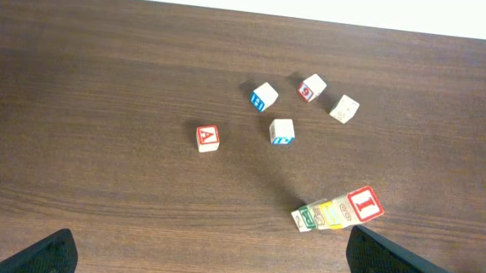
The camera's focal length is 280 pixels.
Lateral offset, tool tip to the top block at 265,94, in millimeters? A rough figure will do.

right 84 mm

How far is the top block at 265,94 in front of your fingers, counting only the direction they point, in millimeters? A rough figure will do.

374 mm

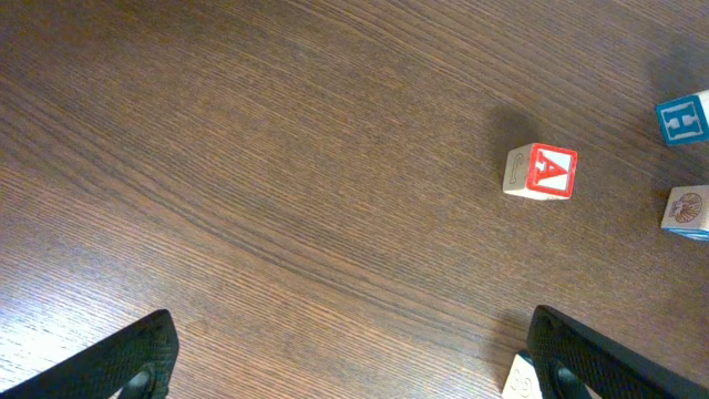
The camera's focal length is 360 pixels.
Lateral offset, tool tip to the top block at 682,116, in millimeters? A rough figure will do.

right 222 mm

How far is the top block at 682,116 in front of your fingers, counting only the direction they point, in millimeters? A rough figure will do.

171 mm

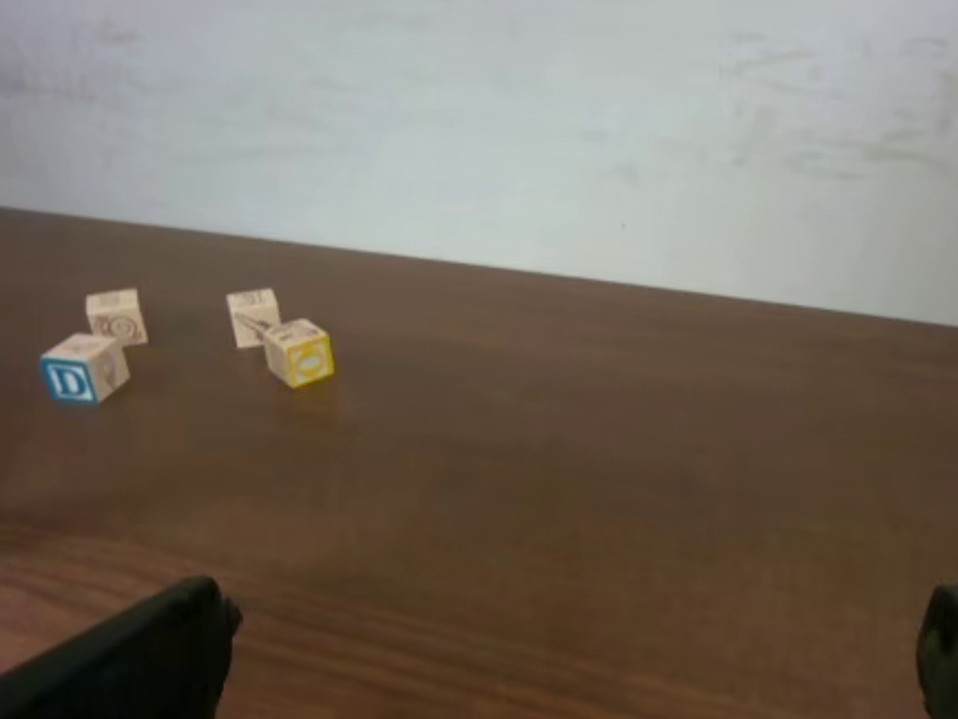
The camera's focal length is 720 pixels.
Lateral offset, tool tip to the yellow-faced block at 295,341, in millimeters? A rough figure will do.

left 175 mm

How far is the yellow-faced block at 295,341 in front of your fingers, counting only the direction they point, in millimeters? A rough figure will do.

338 mm

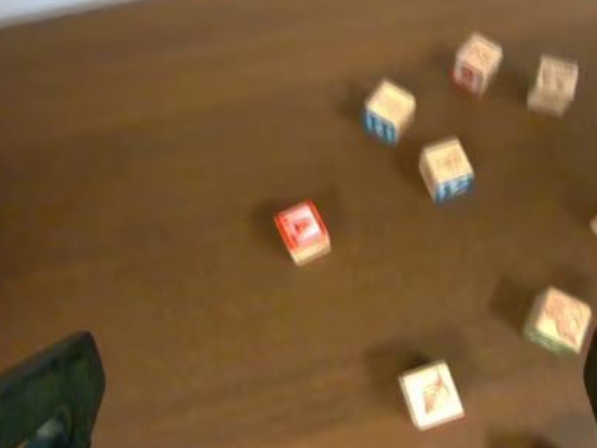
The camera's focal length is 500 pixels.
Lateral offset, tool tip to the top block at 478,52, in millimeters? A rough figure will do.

right 111 mm

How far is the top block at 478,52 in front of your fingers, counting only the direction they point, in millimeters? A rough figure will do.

352 mm

